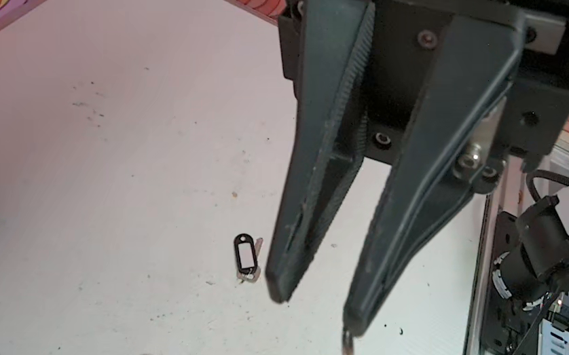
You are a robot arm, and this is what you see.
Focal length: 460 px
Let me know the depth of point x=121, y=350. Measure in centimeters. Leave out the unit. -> 46.9
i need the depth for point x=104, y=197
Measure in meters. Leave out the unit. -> 0.553
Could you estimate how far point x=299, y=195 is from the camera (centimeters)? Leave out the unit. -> 12.7
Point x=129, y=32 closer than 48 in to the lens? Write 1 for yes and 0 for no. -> 1
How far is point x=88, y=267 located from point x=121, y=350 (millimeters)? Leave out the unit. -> 90
